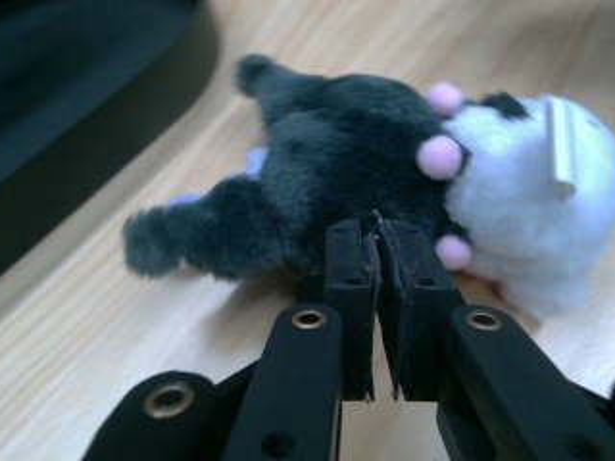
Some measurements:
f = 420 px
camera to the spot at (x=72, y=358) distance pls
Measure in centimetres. 13.7
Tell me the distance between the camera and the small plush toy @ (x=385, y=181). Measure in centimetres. 9.9
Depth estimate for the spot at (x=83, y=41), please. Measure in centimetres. 22.2
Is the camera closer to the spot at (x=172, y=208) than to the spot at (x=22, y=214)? yes
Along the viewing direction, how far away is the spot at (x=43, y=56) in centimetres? 21.8
